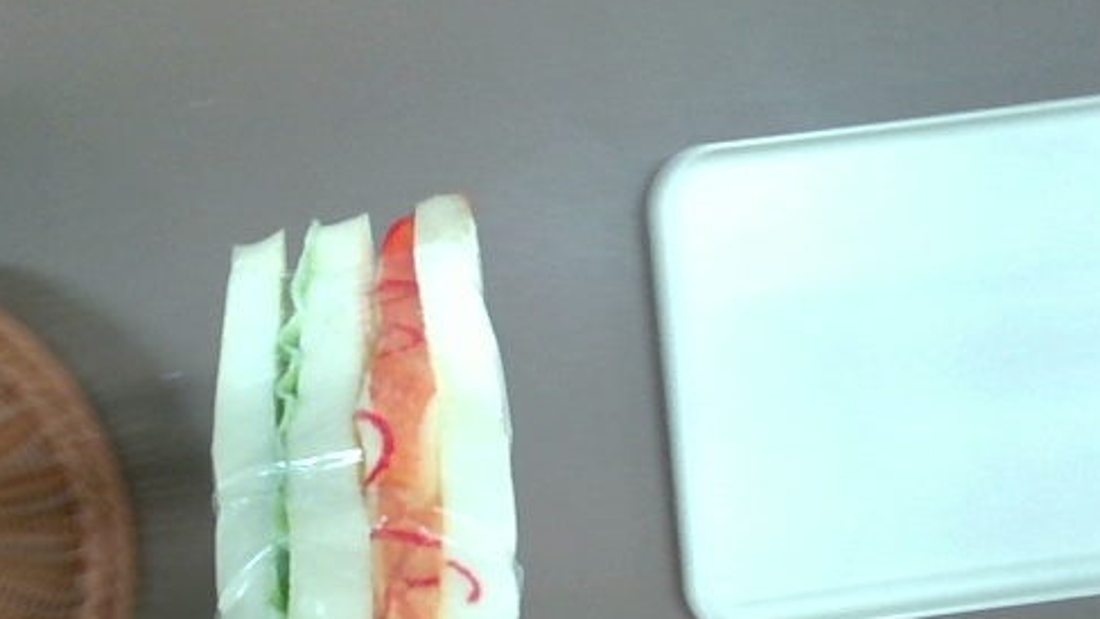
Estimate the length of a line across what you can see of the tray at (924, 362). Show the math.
Actual span ≈ 26.9 cm
Opposite edges: (893, 123), (941, 613)
Apparent span = sqrt((941 - 893)^2 + (613 - 123)^2) = 492 px
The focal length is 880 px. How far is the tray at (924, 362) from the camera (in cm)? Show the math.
Depth = focal length * actual span / apparent span = 880 * 26.9 / 492 = 48.1 cm
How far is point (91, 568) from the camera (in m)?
0.43
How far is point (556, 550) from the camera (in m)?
0.48
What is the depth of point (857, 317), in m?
0.47
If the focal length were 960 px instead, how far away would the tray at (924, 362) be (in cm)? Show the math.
Depth = focal length * actual span / apparent span = 960 * 26.9 / 492 = 52.5 cm
